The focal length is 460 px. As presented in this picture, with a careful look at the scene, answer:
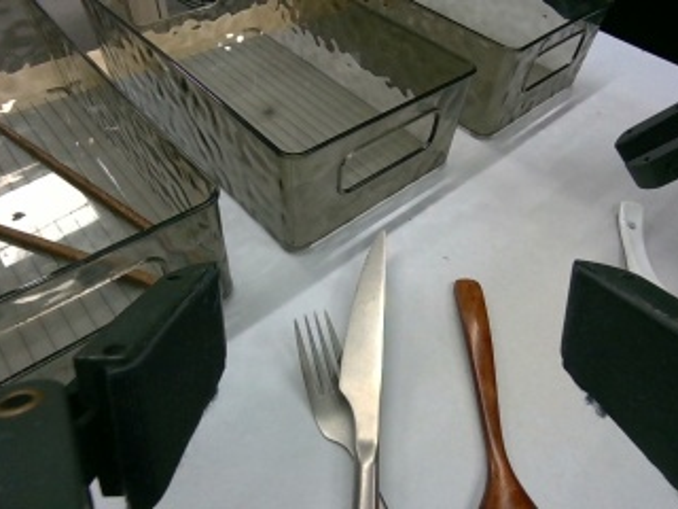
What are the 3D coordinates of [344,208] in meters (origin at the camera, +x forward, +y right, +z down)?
(0.285, 0.004, -0.028)

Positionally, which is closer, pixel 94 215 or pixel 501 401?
pixel 501 401

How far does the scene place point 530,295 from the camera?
0.274 metres

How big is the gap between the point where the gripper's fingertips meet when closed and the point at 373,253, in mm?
149

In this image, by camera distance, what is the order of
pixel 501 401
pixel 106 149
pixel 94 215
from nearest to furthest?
pixel 501 401 → pixel 94 215 → pixel 106 149

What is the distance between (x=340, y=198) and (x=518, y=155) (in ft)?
0.557

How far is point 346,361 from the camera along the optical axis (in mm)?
227

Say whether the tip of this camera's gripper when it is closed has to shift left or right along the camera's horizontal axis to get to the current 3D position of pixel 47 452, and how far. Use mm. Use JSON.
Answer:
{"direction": "left", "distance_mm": 47}

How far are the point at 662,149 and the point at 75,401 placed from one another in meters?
0.303

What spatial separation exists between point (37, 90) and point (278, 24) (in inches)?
8.25

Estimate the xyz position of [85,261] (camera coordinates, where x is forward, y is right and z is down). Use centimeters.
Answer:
(18.0, -9.7, 0.3)

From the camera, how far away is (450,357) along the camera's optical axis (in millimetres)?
246

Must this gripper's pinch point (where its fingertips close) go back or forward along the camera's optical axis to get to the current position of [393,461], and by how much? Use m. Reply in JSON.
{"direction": "forward", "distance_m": 0.098}

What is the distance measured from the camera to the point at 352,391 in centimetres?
21.8

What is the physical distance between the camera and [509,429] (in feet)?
0.729

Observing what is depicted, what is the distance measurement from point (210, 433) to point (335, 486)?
6.2 cm

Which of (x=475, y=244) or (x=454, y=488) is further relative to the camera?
(x=475, y=244)

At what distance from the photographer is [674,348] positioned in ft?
0.220

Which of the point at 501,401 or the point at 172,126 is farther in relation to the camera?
the point at 172,126

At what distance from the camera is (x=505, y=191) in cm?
33.1

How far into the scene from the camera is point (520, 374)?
9.51 inches

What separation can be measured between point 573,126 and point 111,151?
1.211 feet

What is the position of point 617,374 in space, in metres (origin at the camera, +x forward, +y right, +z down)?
(0.079, 0.050, 0.021)

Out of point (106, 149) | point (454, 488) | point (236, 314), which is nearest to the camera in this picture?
point (454, 488)

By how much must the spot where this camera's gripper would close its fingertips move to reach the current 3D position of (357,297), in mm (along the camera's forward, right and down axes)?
(133, -4, 16)

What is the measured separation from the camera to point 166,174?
26.2 cm

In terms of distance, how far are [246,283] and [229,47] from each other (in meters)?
0.269
